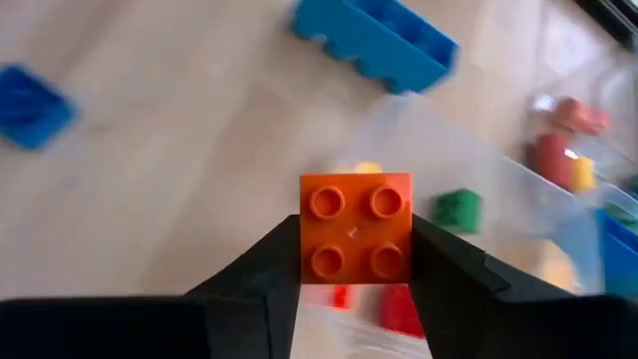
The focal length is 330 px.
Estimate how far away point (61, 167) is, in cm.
18.2
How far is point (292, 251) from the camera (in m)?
0.082
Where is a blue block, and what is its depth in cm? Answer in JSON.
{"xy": [402, 51], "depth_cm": 24.6}
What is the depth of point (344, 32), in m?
0.247
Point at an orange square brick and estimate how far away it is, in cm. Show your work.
Position in the image: (355, 205)
Opposite edges: (300, 228), (411, 228)
Apparent size = 411 - 300 = 111 px
Real size ≈ 3.2 cm
Distance = focal length · real size / apparent size = 330 · 3.2 / 111 = 9.5 cm
